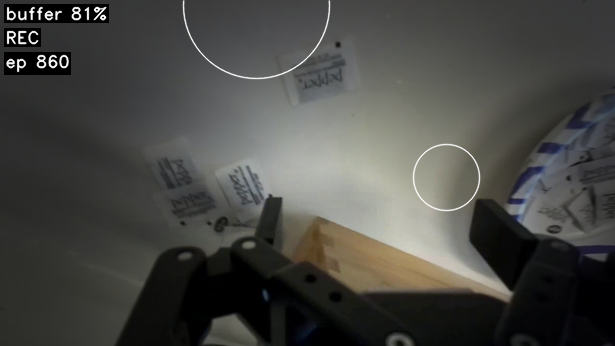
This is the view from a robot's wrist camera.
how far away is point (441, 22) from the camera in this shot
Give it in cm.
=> Approximately 17.8 centimeters.
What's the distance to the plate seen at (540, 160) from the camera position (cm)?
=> I'd say 17.9 centimeters.
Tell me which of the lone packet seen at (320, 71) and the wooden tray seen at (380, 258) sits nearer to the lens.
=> The lone packet.
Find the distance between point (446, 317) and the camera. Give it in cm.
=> Its depth is about 8.6 centimeters.
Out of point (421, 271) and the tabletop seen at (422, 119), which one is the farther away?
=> The farther one is point (421, 271).
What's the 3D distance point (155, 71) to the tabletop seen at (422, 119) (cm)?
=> About 14.5 centimeters, straight-line.
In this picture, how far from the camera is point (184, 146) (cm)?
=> 19.5 centimeters from the camera.
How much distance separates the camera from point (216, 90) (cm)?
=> Approximately 18.2 centimeters.
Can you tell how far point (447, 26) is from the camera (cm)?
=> Approximately 17.9 centimeters.
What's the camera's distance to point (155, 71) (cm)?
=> Around 17.6 centimeters.
